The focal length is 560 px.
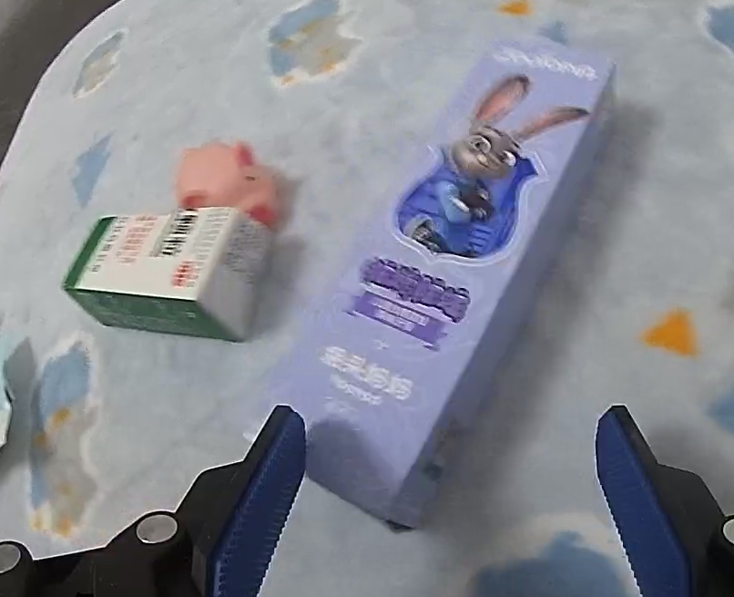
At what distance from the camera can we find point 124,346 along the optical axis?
21.5 centimetres

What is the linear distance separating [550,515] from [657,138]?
0.131 m

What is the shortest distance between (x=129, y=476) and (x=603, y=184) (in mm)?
194

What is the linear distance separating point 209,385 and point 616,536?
0.138 meters

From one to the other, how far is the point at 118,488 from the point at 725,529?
0.190 metres

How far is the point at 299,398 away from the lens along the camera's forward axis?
0.459 ft

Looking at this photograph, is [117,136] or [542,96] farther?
[117,136]

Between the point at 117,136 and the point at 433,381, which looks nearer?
the point at 433,381

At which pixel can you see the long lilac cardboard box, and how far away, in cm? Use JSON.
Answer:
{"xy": [447, 296], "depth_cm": 13.7}

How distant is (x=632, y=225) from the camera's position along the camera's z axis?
6.29 inches

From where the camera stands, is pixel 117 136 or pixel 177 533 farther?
pixel 117 136

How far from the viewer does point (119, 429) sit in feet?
0.644

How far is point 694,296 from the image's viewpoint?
14.2 centimetres

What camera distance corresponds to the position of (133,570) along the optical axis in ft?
0.229

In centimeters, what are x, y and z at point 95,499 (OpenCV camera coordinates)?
(-10.5, 7.5, 18.6)

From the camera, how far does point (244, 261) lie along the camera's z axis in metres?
0.189

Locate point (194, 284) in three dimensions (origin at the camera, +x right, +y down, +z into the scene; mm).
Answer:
(-56, -4, 174)

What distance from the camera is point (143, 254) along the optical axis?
193mm
